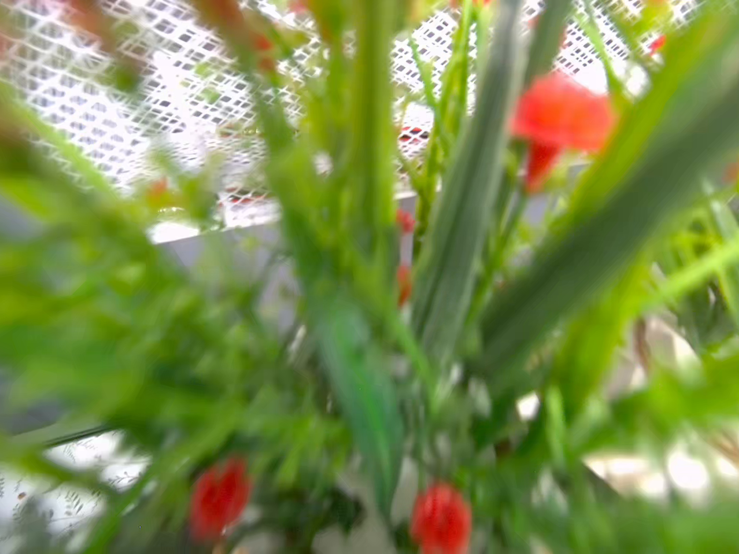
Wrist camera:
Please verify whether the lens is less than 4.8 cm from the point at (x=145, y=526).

No

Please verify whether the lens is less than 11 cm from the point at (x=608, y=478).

No

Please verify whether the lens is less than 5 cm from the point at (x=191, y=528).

No

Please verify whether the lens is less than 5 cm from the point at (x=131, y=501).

No

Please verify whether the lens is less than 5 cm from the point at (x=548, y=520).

No

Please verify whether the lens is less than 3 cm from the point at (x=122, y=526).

No

